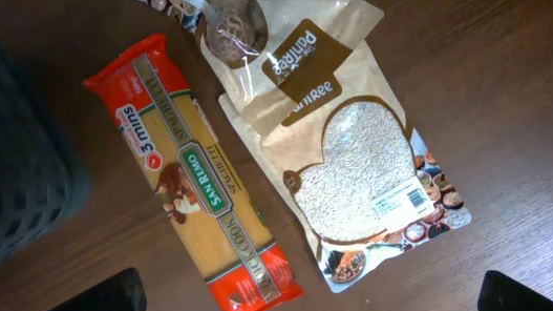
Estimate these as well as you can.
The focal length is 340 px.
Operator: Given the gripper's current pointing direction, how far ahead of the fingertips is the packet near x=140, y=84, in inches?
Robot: about 10.7 in
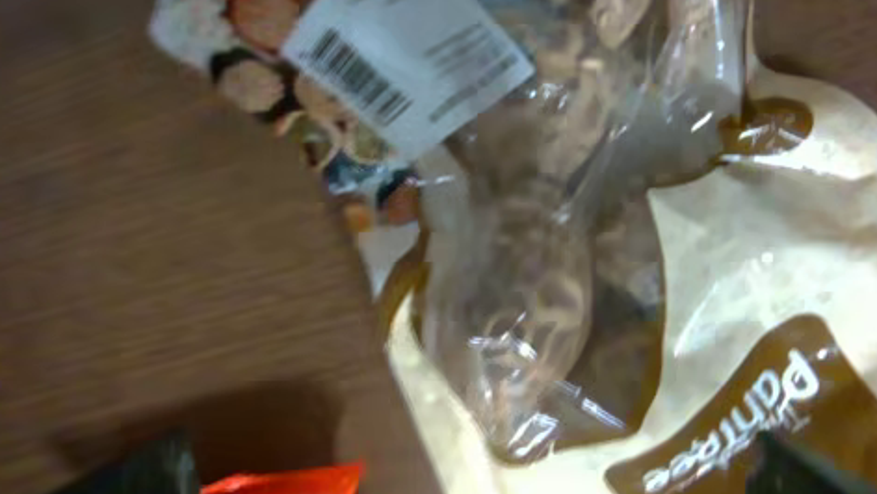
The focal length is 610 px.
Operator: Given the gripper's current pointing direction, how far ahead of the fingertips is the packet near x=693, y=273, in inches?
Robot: about 2.3 in
